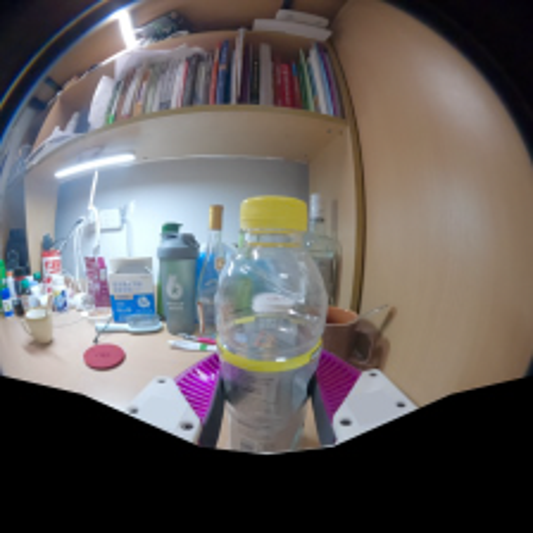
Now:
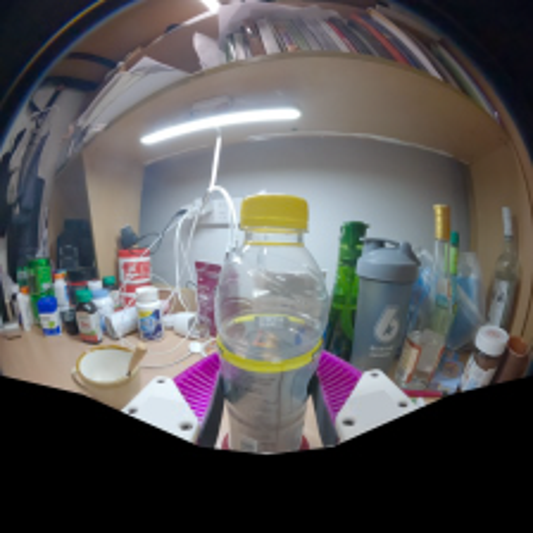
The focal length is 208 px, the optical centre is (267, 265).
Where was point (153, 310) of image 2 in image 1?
[61, 290]
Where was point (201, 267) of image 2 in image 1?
[87, 260]
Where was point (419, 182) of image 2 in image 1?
[257, 183]
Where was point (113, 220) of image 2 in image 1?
[39, 229]
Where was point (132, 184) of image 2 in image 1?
[51, 200]
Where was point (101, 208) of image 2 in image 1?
[33, 220]
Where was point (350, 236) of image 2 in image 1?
[165, 233]
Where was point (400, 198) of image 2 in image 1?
[236, 199]
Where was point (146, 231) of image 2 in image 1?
[58, 237]
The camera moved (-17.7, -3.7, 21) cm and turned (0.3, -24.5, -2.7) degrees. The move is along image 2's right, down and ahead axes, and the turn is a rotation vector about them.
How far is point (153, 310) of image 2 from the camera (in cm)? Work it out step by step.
In image 1: (61, 290)
Lens distortion: too large to triangulate
Estimated depth: about 36.9 cm
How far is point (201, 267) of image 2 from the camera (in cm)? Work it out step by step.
In image 1: (87, 260)
Lens distortion: too large to triangulate
Estimated depth: about 44.1 cm
